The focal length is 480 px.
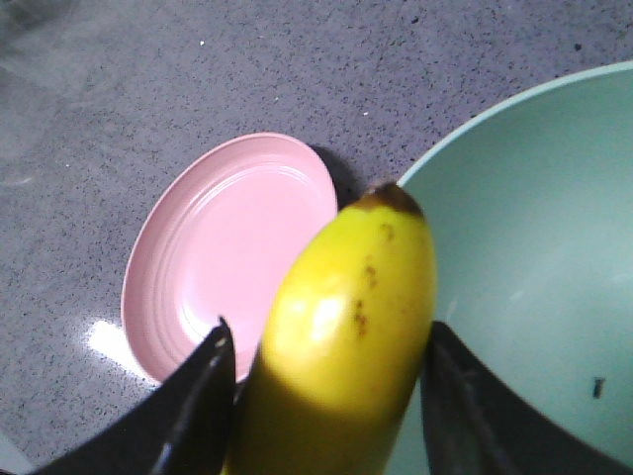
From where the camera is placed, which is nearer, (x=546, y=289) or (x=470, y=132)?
(x=470, y=132)

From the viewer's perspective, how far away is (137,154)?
51.3 centimetres

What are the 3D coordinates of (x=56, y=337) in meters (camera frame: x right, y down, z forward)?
(-0.239, 0.100, 0.443)

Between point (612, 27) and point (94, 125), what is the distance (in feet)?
1.793

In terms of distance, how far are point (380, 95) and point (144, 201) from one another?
248mm

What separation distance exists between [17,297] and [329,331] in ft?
1.748

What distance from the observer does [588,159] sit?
201 mm

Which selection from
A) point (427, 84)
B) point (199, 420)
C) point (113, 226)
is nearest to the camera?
point (199, 420)

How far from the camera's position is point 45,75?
773mm

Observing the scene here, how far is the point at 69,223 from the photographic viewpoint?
52.3 centimetres

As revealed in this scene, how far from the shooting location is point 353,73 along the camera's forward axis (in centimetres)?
39.1

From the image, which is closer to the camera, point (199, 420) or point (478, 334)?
point (199, 420)

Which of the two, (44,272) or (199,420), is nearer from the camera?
(199,420)

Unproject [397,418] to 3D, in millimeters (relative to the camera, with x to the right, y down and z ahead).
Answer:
(15, 38, 97)

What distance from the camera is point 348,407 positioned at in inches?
3.52

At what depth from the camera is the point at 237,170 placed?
397 millimetres

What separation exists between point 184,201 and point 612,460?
0.386 metres

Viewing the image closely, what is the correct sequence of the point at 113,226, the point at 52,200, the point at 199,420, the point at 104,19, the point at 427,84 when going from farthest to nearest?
the point at 104,19, the point at 52,200, the point at 113,226, the point at 427,84, the point at 199,420

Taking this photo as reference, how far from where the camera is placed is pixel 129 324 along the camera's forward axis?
371 mm

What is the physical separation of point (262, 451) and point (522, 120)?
0.162 meters

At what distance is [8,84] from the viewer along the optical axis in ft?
2.811

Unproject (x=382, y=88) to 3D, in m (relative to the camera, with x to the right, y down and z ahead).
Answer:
(0.047, -0.105, 0.367)

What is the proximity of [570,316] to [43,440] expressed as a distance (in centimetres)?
40.0
